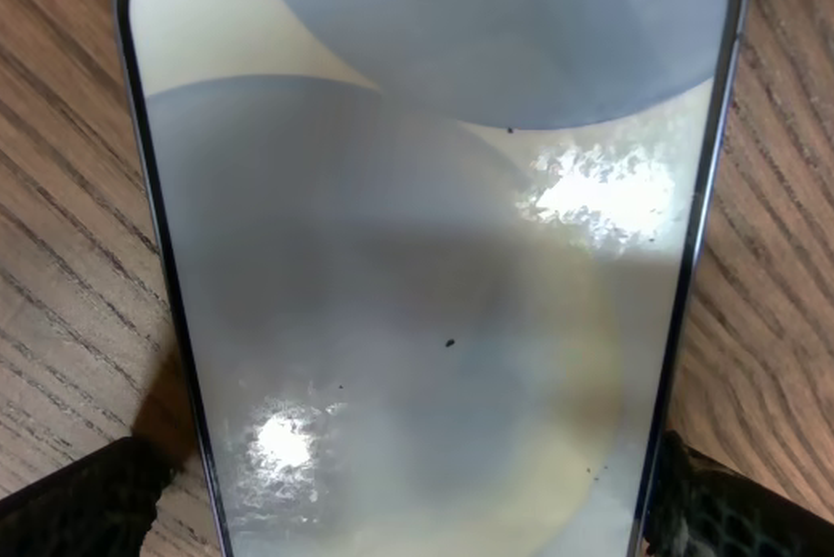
The phone at [429, 153] lies at roughly 7.2 cm from the camera.
The side-to-side move that centers the gripper on the phone at [429, 153] is 0.4 cm to the right.
Per the wrist feed, pointing the jaws at the phone at [429, 153] needs a move up.
